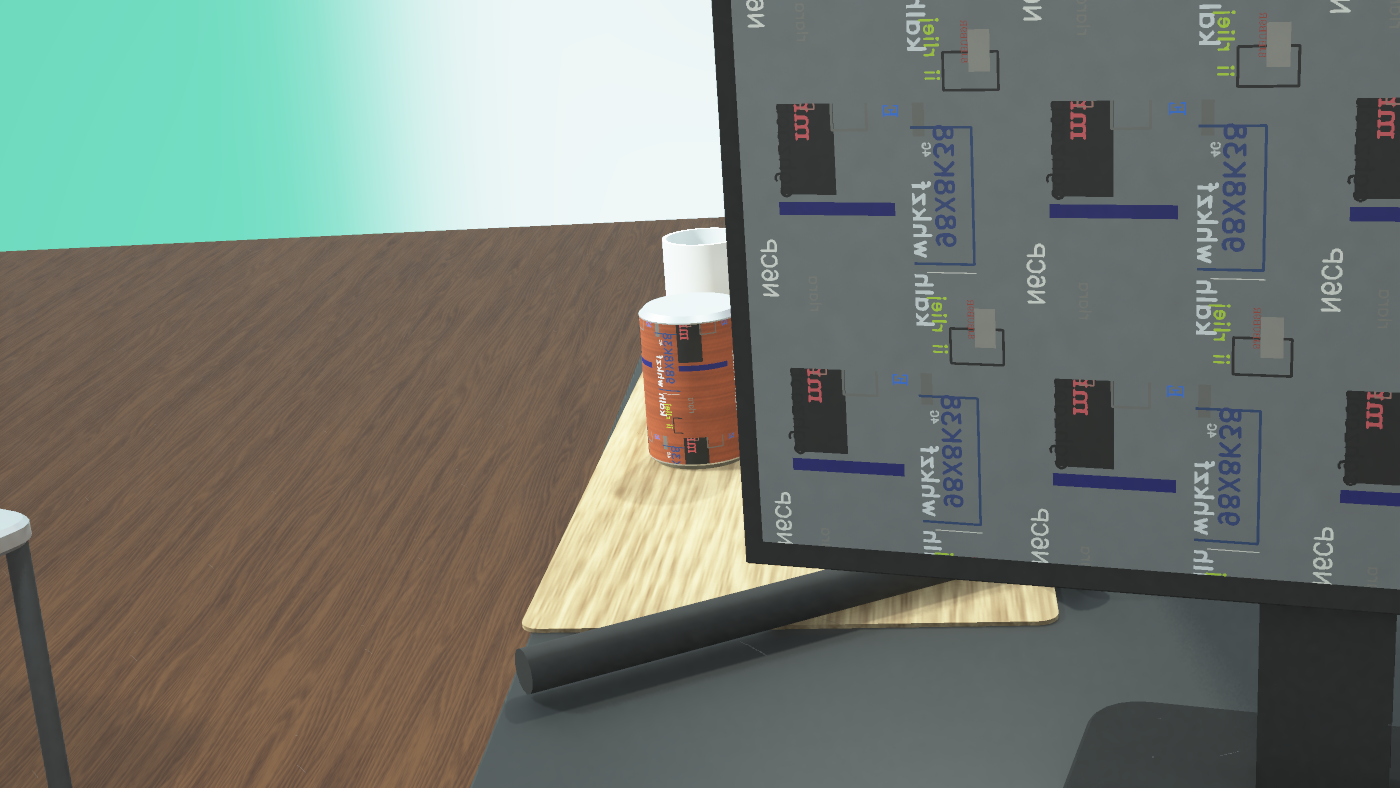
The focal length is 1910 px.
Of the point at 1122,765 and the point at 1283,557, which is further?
the point at 1122,765

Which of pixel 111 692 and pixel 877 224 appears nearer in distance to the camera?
pixel 877 224

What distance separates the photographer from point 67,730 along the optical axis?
2.763 meters

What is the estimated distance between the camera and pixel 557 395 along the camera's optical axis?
13.832 ft

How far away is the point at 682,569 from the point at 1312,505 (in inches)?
17.96

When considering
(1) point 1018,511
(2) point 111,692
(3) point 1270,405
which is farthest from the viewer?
(2) point 111,692

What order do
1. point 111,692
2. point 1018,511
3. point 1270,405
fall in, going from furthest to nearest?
point 111,692
point 1018,511
point 1270,405

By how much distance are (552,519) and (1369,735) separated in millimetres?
2709

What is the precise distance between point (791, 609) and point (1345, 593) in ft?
1.113

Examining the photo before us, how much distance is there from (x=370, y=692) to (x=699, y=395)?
164.5 centimetres

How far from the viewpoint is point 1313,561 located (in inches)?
31.26

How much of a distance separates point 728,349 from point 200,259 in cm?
481.1

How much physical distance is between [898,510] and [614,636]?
0.220 meters

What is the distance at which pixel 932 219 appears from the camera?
808mm

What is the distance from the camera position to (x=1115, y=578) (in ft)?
2.715

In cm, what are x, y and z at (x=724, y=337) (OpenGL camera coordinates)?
(1.7, 3.9, -130.5)

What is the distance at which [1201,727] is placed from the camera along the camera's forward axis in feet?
2.967

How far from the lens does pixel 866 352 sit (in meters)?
0.837

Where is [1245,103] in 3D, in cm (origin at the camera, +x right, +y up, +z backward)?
(21.4, 11.4, -75.0)

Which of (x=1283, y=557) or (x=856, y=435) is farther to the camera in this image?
(x=856, y=435)

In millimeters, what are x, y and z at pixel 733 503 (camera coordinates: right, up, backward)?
(22, -72, -1260)

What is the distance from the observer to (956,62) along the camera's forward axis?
785mm

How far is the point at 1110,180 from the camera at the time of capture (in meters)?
0.777
